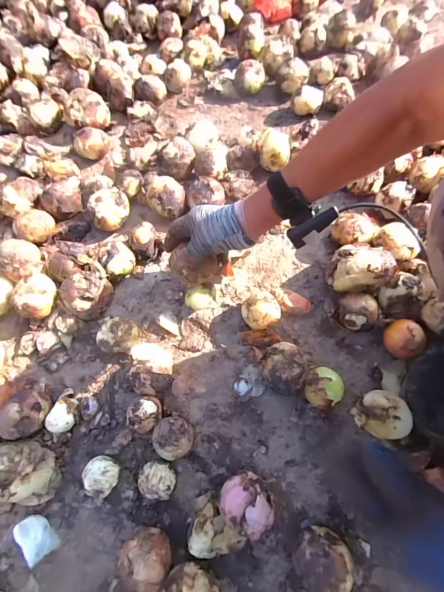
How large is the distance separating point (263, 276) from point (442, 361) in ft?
0.940

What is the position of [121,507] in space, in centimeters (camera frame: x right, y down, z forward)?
(-13.6, 28.6, 40.2)

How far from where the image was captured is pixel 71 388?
0.470 m

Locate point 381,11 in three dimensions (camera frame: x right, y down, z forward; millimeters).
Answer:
(455, -814, 850)

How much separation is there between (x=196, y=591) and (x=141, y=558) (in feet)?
0.225

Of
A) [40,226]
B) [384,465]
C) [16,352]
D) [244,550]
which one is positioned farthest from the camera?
[40,226]

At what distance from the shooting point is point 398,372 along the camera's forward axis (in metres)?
0.438

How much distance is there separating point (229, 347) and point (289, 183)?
263 millimetres

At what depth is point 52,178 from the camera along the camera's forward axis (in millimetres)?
592

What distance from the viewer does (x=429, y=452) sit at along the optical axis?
380 mm

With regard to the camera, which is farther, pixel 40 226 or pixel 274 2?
pixel 274 2

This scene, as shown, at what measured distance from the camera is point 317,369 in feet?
1.390

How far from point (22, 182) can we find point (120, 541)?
61.9cm

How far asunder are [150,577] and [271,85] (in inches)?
38.13

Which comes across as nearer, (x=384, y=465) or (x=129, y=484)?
(x=384, y=465)

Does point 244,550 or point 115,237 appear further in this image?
point 115,237

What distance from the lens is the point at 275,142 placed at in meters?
0.563

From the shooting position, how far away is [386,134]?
28.6 cm

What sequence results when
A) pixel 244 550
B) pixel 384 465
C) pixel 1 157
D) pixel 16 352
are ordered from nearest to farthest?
pixel 384 465 → pixel 244 550 → pixel 16 352 → pixel 1 157

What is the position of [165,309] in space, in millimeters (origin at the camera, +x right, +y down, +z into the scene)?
(-99, 23, 517)

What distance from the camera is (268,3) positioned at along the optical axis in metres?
0.860

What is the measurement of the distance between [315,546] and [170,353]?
1.004 ft

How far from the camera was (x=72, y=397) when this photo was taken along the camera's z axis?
1.501ft
